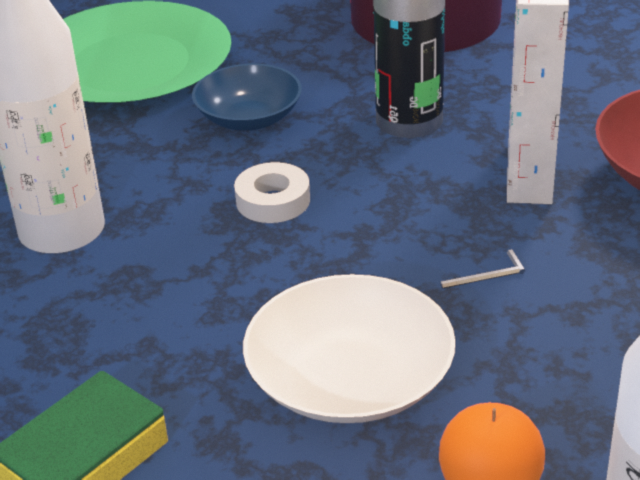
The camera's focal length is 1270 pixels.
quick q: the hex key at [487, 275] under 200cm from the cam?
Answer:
yes
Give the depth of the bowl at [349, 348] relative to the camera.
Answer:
96.8cm
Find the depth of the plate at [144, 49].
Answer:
136.0cm
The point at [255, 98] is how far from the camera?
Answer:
126.8cm
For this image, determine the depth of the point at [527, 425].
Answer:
82.1cm
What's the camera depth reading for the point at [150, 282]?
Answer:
104.8cm
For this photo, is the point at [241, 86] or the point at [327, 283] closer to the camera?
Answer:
the point at [327, 283]
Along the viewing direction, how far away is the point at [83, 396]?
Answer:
89.7cm
